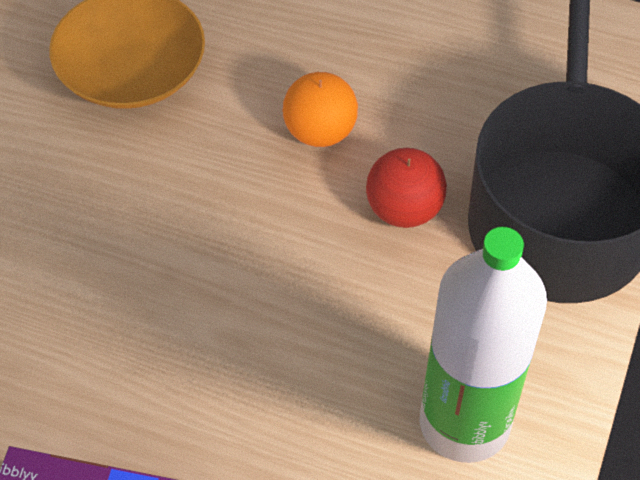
The pot at <564, 178> lies at roughly 4.7 ft from the camera.
The z-distance from the camera to the bowl at <127, 50> is 5.1 ft.
The distance from the camera to point <563, 247> comes out to 4.2 ft.
Checking point <323, 124> against point <457, 435>, the one with less depth is point <457, 435>.
Along the optical axis, point <393, 223> is offset behind the bottle at <481, 349> by 1.0 ft.
The distance separating the bottle at <481, 349> and point <304, 311> is roughly 1.0 ft.
The camera is separated from point <304, 311> by 4.5 ft.
